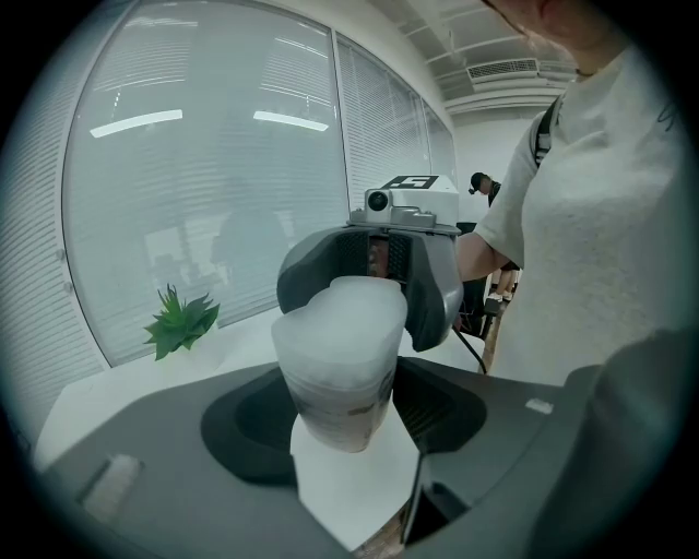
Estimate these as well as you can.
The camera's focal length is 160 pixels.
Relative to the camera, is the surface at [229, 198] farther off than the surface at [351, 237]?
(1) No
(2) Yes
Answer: (2)
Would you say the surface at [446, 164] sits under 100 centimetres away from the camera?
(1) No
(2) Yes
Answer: (1)
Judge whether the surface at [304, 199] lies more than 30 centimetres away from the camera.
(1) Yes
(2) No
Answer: (1)
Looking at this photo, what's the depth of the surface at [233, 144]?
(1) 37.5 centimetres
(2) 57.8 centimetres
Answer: (1)
